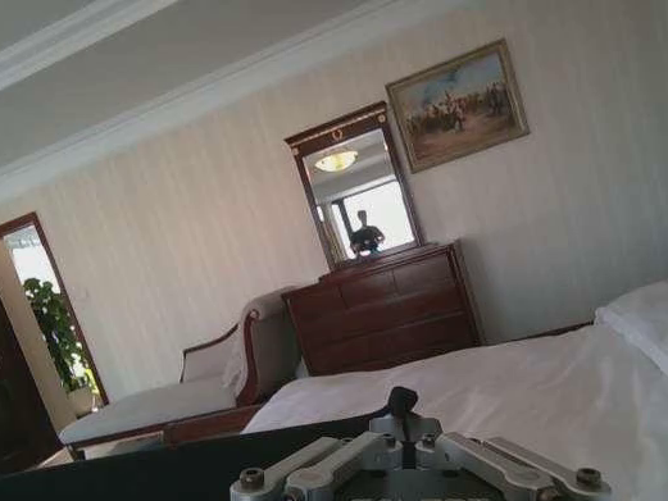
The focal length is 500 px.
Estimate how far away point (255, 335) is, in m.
3.109
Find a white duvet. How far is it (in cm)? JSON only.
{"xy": [667, 396], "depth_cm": 85.0}
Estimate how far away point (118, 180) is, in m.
3.867
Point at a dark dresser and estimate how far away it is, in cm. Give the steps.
Position in the image: (390, 310)
Edges: (296, 333), (467, 291)
Apparent size = √((467 - 296)² + (333 - 291)²) = 176 px
Real size ≈ 112.1 cm
Depth = focal length × real size / apparent size = 500 × 112.1 / 176 = 318.5 cm
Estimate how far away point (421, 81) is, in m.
3.231
